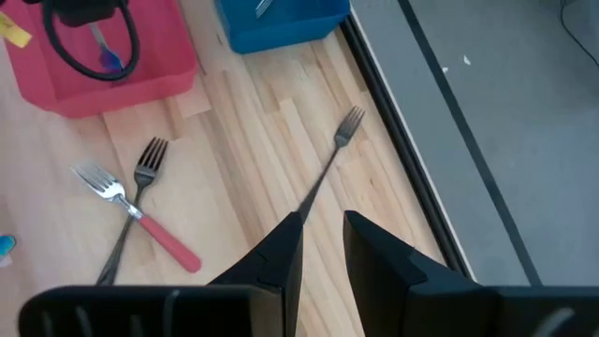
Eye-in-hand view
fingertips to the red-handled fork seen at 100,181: 37 centimeters.
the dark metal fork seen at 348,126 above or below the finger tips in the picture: Above.
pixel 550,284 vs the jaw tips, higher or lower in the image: Lower.
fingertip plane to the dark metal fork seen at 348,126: 38 centimeters.
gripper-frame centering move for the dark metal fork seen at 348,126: Right: 7 centimeters, down: 5 centimeters.
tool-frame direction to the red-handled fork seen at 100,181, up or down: Down.
